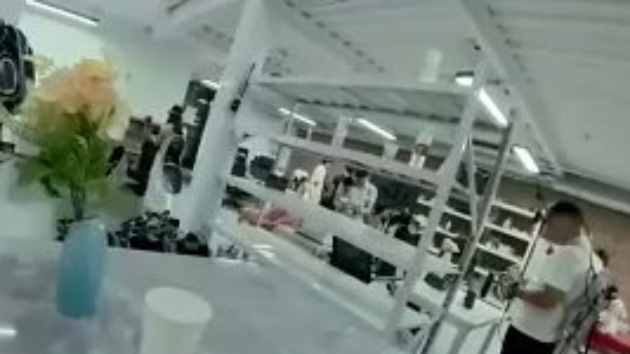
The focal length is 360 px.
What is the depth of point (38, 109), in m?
0.324
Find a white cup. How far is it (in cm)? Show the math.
Pixel: (173, 333)
Edges: (142, 329), (204, 334)
Size in the image = √((204 - 142)² + (334 - 329)²) = 62 px
Actual size ≈ 6.2 cm
Distance from the camera = focal length × actual size / size in the image = 360 × 6.2 / 62 = 36.0 cm
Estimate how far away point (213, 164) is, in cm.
297.6
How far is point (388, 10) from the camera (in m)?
2.806
